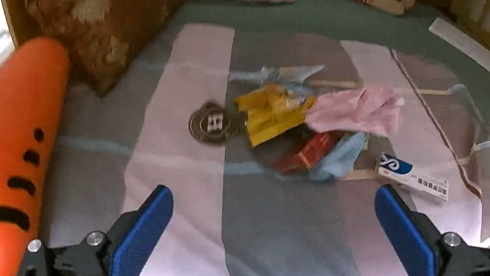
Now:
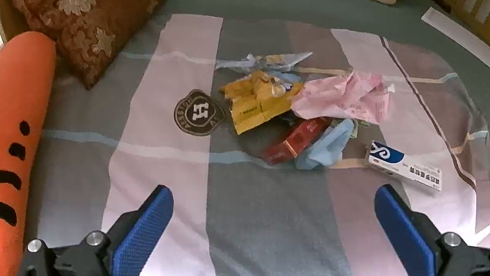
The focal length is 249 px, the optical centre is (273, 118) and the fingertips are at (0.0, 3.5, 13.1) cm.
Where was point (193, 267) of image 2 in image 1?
[206, 273]
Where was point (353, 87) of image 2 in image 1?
[365, 101]
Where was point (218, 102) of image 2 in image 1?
[232, 113]
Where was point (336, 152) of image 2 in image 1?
[348, 164]
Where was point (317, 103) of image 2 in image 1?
[330, 116]
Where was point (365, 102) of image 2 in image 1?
[376, 115]
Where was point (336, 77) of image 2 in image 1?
[348, 91]
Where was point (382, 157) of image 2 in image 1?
[392, 168]
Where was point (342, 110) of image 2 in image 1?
[355, 123]
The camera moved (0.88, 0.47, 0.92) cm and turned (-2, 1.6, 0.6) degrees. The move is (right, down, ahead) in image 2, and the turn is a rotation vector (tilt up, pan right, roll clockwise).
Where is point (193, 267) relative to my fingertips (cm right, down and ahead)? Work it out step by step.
In image 1: (206, 273)
Lens distortion: too large to triangulate
Estimated depth ≈ 20.9 cm
Right of the camera ≈ -8.1 cm
Down from the camera ≈ 15.1 cm
From the fingertips = (right, down, depth) − fingertips = (-8.1, 15.1, 20.9) − (0.0, 3.5, 13.1) = (-8.1, 11.6, 7.8) cm
If I closed now, would that point be between the fingertips? no
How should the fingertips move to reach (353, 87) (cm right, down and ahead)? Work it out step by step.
In image 1: (365, 101)
Lens distortion: small
Without the rotation = (365, 101) rotated by (2, -1.6, -0.6) degrees = (357, 92)
Shift in y = 92 − 87 = 5 px, too small to triangulate
Estimated depth ≈ 27.0 cm
Right of the camera ≈ 9.1 cm
Down from the camera ≈ -3.5 cm
From the fingertips = (right, down, depth) − fingertips = (9.1, -3.5, 27.0) − (0.0, 3.5, 13.1) = (9.1, -7.0, 13.9) cm
If I closed now, would that point be between the fingertips? no
